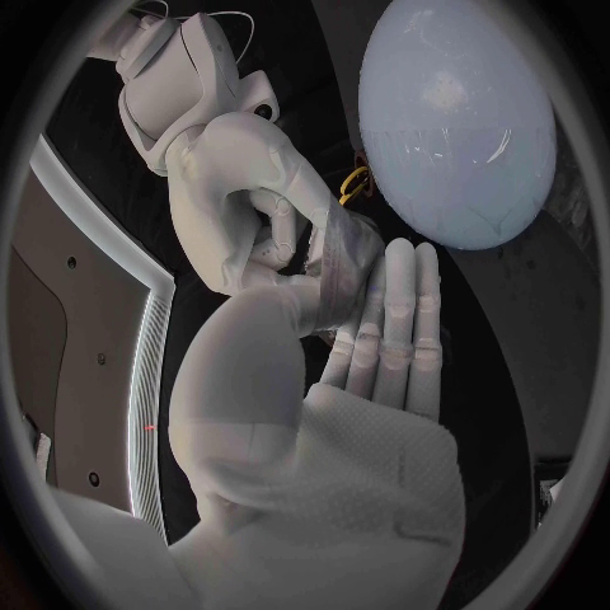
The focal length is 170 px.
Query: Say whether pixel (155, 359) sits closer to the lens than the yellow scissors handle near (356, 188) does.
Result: Nope.
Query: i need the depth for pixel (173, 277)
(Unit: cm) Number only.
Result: 128.4
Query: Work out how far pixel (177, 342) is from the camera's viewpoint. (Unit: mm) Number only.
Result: 1018
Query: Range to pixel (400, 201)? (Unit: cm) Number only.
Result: 11.1
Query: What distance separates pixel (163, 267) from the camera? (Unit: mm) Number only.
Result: 1197
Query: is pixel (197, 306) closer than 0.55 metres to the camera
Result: Nope.
